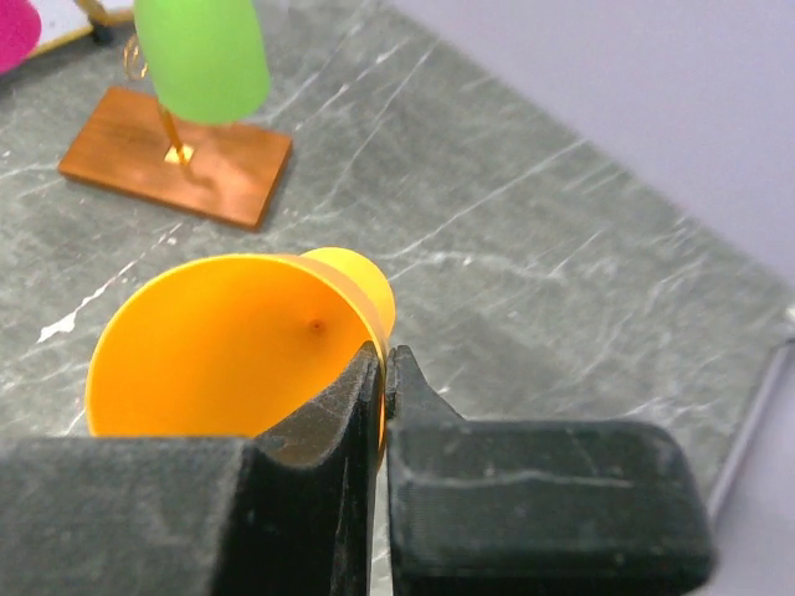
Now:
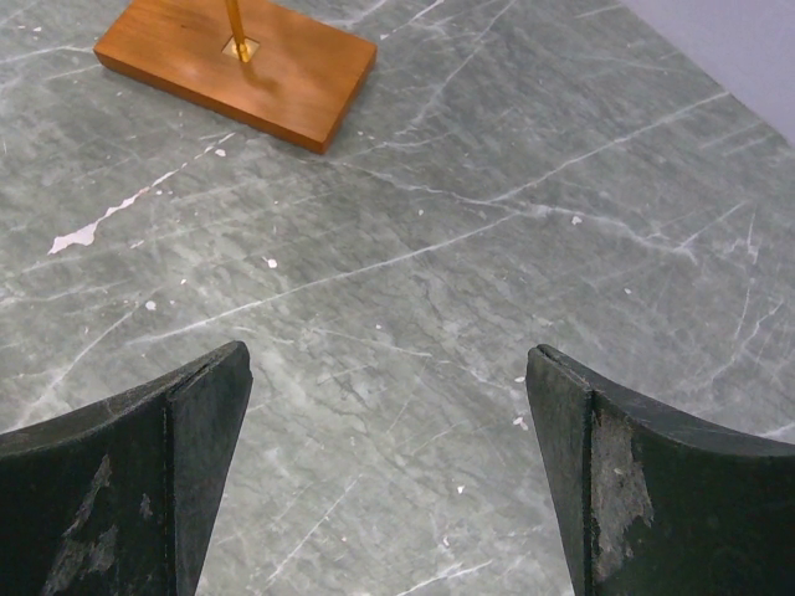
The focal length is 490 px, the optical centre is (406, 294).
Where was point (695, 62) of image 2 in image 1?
[556, 118]
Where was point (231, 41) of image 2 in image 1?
[171, 148]
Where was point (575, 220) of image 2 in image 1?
[466, 261]
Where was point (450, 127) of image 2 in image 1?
[359, 197]
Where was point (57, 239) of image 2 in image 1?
[44, 329]
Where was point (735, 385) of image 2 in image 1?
[603, 378]
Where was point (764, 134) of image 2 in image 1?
[615, 172]
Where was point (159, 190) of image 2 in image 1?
[125, 278]
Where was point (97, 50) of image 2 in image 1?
[60, 169]
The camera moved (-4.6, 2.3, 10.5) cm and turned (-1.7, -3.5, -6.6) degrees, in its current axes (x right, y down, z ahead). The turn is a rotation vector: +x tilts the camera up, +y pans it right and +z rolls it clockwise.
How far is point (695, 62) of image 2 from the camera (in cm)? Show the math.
Same point in image 1: (556, 118)
Lens distortion: small
Without the rotation = (556, 118) rotated by (1.7, 3.5, 6.6) degrees = (612, 118)
Disparity in x = 612 - 695 = -83 px
Pixels from centre = 612 - 406 = 206 px
Depth = (focal length * move right - pixels from centre * move ahead) / disparity = (490 * (-4.6) - 206 * 10.5) / (-83) = (-2254 - 2163) / (-83) = -4417 / (-83) = 53.2 cm
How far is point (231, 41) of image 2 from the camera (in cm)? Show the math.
Same point in image 1: (171, 148)
Lens distortion: small
Without the rotation = (171, 148) rotated by (1.7, 3.5, 6.6) degrees = (223, 112)
Disparity in y = 112 - 41 = 71 px
Pixels from centre = 112 - 294 = -182 px
Depth = (focal length * move down - pixels from centre * move ahead) / disparity = (490 * 2.3 - (-182) * 10.5) / 71 = (1127 - (-1911)) / 71 = 3038 / 71 = 42.8 cm
